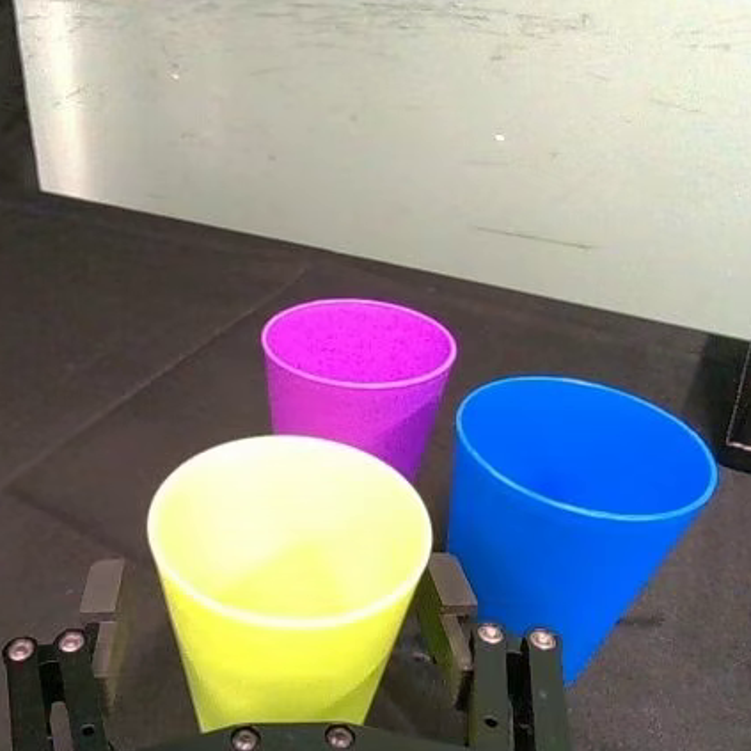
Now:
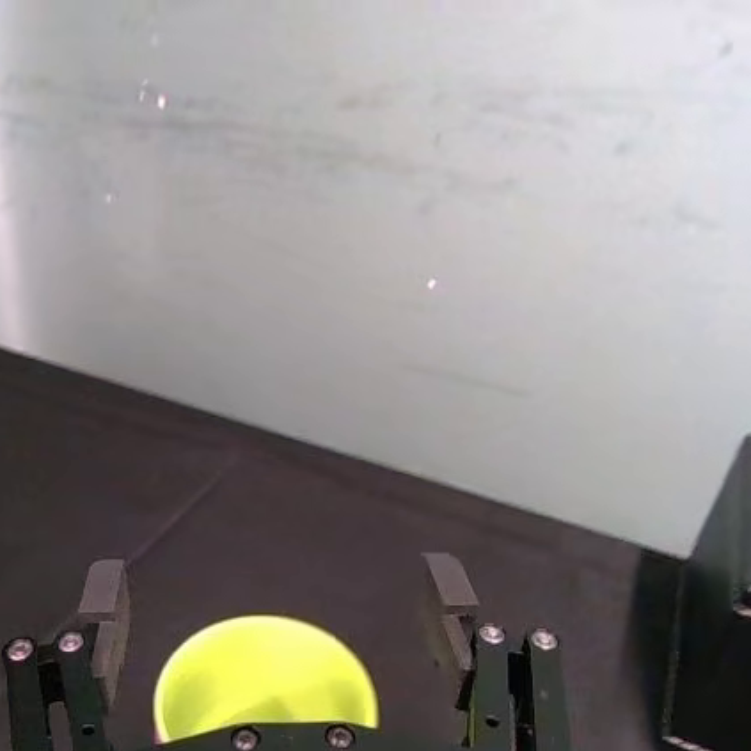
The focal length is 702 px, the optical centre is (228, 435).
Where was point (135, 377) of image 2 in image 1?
hidden
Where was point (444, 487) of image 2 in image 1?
[510, 289]
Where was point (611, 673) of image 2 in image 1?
[671, 412]
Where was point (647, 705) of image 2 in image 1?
[705, 434]
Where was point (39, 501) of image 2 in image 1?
[124, 297]
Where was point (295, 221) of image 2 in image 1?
[362, 81]
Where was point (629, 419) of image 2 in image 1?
[699, 266]
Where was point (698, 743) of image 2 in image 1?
out of view
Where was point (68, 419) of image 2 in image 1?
[146, 244]
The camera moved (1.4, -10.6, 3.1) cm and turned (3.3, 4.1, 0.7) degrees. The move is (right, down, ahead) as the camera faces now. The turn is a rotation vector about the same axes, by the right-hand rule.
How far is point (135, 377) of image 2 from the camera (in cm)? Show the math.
Match in image 1: hidden, so can't triangulate
Estimated depth ≈ 94.2 cm
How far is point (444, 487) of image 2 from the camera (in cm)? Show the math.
Match in image 1: (510, 289)
Lens distortion: small
Corrected for the turn = (510, 289) rotated by (-3.3, -4.1, -0.7) degrees = (449, 331)
Disparity in y = 331 − 487 = -156 px
Pixels from centre = 331 − 435 = -104 px
Depth = (focal length × move down − pixels from centre × move ahead) ÷ disparity = (702 × (-10.6) − (-104) × 3.1) ÷ (-156) = (-7441.2 − (-322.4)) ÷ (-156) = -7118.8 ÷ (-156) = 45.6 cm
